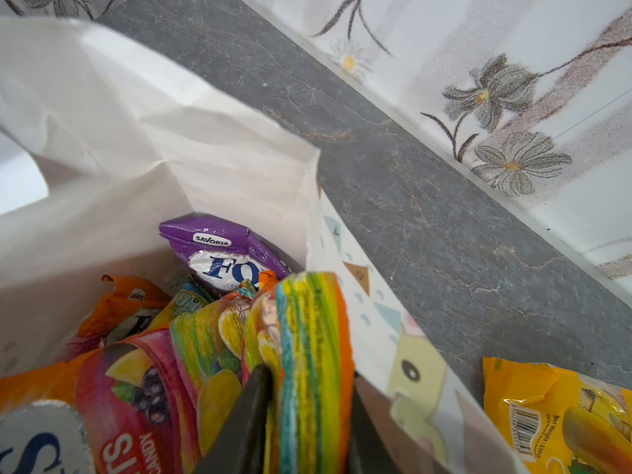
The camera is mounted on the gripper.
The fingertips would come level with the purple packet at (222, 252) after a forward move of 91 mm.
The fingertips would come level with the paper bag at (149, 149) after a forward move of 39 mm.
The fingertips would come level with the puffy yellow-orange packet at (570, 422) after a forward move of 83 mm.
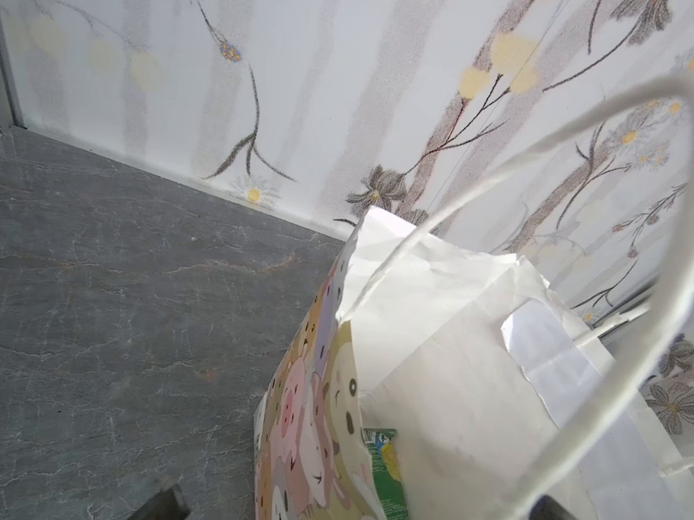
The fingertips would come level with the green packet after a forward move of 191 mm.
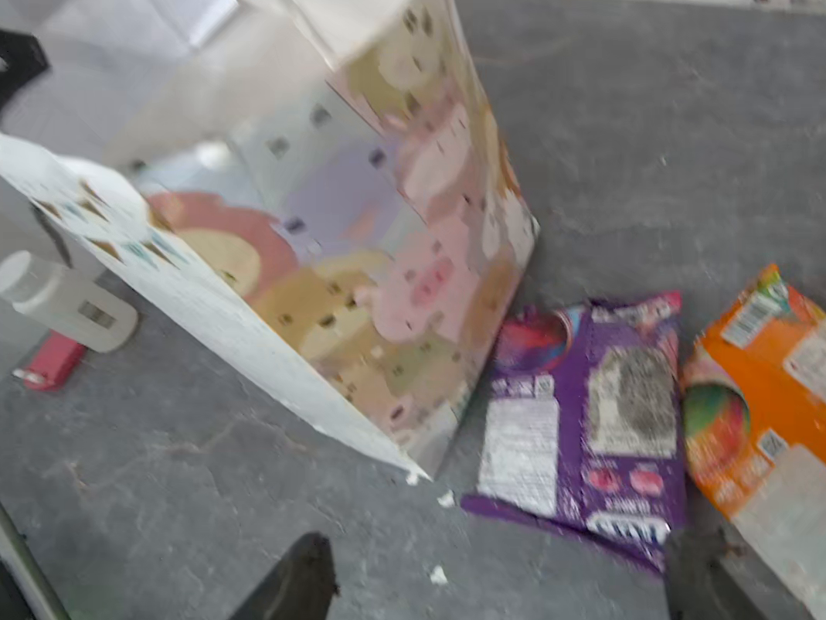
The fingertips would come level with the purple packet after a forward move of 171 mm.
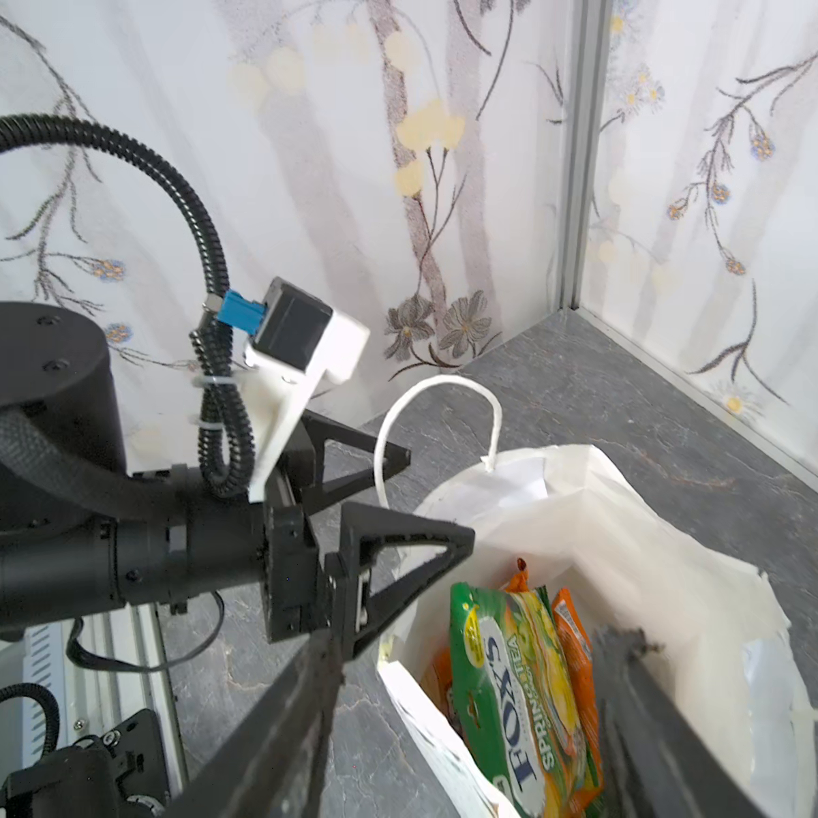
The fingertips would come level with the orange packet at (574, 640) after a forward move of 198 mm.
